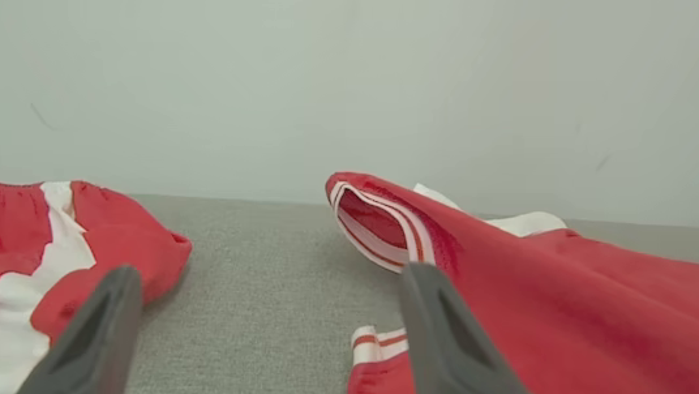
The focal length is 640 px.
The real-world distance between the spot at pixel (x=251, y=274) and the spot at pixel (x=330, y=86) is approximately 31 cm.
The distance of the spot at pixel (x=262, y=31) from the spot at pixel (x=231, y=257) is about 30 cm.
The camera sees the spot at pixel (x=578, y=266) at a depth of 29 cm.
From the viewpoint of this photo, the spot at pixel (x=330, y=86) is 65 cm away.
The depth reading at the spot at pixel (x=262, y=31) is 63 cm.
